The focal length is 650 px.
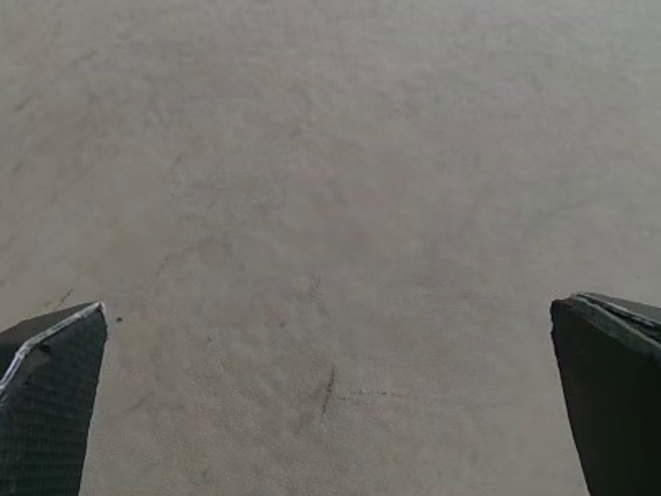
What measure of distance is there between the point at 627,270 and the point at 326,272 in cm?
8.4

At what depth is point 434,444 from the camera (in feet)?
0.48

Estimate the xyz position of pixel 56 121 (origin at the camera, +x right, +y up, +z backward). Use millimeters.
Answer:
(-83, 38, -190)

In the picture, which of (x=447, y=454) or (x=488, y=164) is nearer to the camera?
(x=447, y=454)

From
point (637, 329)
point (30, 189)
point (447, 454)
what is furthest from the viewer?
point (30, 189)

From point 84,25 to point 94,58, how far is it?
1.6 cm

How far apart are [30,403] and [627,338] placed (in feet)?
0.24

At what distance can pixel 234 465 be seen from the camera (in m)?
0.14

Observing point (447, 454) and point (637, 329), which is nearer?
point (637, 329)

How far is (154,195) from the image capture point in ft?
0.59

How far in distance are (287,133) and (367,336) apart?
0.234 feet

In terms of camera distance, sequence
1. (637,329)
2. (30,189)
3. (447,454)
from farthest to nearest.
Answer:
(30,189), (447,454), (637,329)

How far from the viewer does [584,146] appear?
20.8 centimetres

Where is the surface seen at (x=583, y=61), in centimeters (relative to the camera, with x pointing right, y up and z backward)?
(8.6, 6.4, -22.7)

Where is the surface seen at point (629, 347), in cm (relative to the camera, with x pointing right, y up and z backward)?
(3.6, -1.2, -8.2)

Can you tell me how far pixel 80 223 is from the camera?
173mm

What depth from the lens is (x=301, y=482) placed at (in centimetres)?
14.1

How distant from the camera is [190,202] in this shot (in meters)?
0.18

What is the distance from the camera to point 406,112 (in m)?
0.21

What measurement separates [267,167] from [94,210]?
0.05 meters

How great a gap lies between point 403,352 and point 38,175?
0.11 m

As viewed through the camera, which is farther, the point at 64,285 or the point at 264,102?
the point at 264,102

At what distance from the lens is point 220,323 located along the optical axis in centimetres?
16.0
